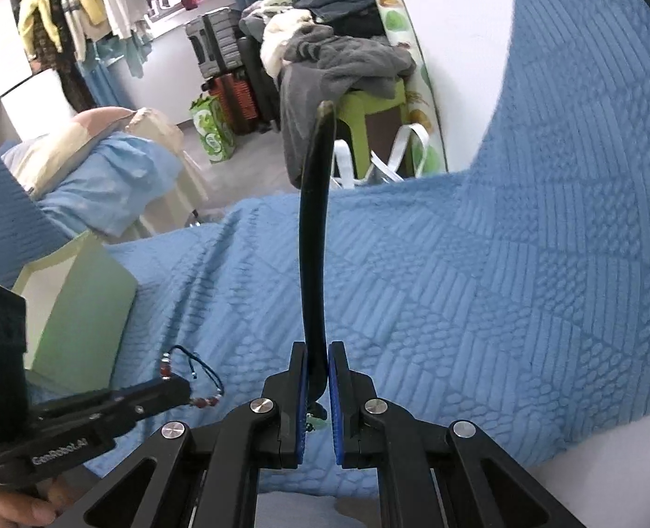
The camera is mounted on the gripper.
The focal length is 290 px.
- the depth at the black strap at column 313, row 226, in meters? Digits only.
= 0.084
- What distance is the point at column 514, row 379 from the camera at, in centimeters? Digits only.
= 19.5
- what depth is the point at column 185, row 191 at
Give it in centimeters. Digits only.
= 87.4
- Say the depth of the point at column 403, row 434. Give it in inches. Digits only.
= 2.5
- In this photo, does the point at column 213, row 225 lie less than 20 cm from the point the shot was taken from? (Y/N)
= N
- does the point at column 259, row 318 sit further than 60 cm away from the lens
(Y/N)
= N
